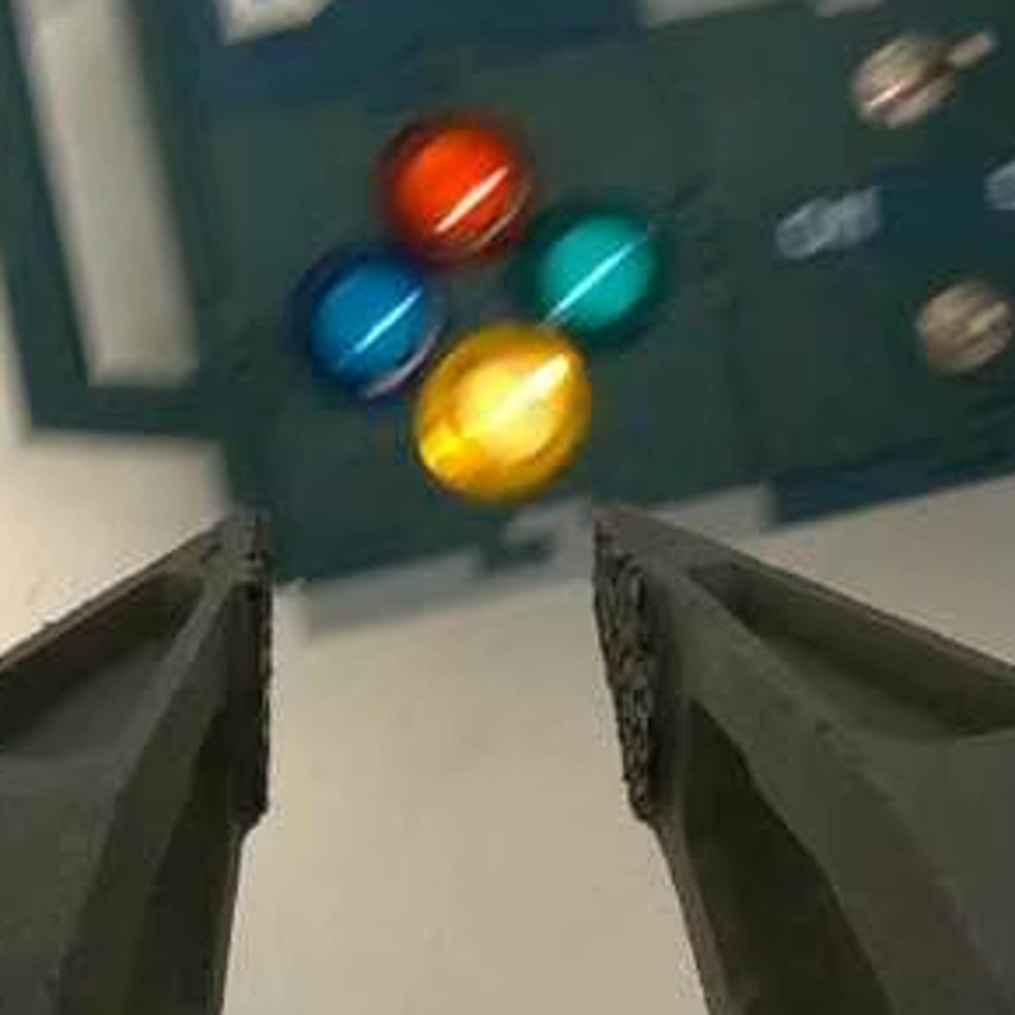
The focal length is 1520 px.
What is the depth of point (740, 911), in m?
0.112
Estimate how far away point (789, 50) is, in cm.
32.7
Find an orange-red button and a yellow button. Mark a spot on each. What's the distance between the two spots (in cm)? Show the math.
Orange-red button: pixel (456, 176), depth: about 31.2 cm
Yellow button: pixel (498, 418), depth: about 30.9 cm
Gap in the image plane: about 5.0 cm
Depth gap = 31.2 - 30.9 = 0.3 cm
Total distance = sqrt(gap in the image plane^2 + depth gap^2) = sqrt(5.0^2 + 0.3^2) = 5.0 cm
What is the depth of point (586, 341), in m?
0.317
